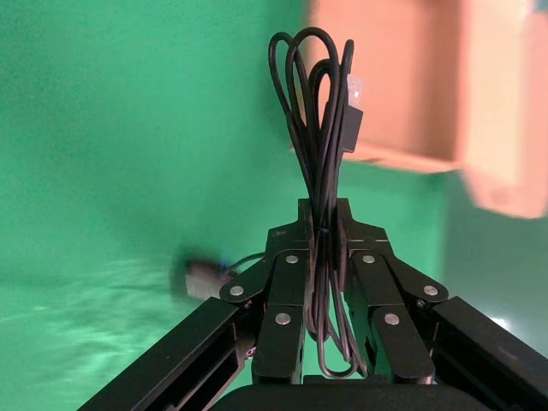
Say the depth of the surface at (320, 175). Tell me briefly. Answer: Around 0.138m.
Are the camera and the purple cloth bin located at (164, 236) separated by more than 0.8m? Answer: I don't see any purple cloth bin in this image.
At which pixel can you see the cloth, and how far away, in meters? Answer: (205, 279), 0.340m
